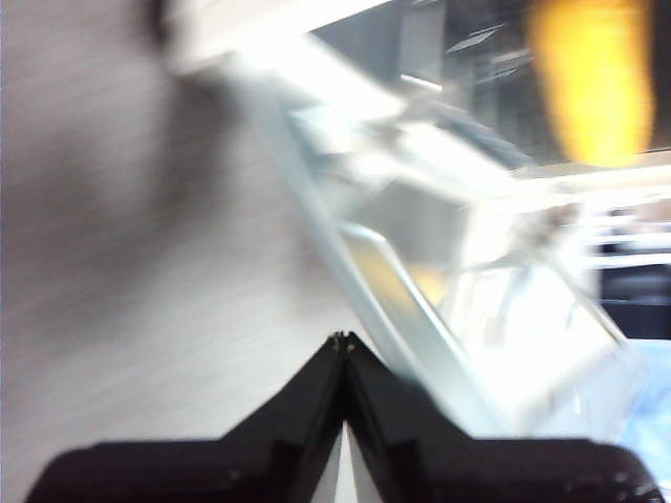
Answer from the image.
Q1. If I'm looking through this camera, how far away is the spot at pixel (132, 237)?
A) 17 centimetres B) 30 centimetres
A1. A

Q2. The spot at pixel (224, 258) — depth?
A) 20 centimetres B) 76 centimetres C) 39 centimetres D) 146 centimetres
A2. A

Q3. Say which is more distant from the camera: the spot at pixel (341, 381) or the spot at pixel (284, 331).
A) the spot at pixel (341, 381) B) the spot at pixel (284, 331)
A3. B

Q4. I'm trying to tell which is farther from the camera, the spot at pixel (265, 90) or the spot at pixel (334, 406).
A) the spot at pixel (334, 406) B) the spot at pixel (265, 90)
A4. B

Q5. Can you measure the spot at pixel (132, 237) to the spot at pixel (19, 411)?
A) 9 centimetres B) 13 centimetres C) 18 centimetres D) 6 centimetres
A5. D

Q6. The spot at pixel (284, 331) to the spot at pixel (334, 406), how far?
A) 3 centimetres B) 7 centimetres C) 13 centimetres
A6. C

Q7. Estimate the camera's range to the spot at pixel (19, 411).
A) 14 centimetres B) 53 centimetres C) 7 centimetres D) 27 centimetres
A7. A

